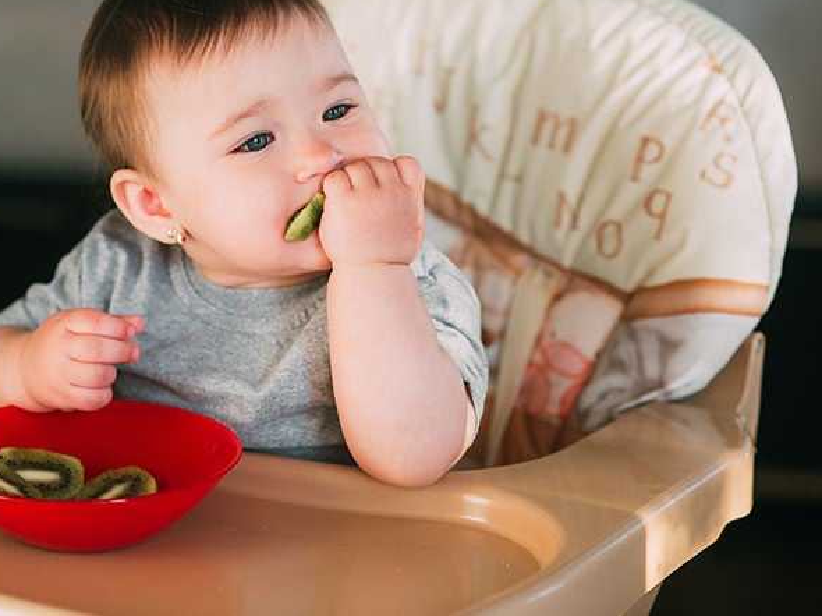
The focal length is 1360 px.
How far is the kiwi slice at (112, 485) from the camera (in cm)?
84.5
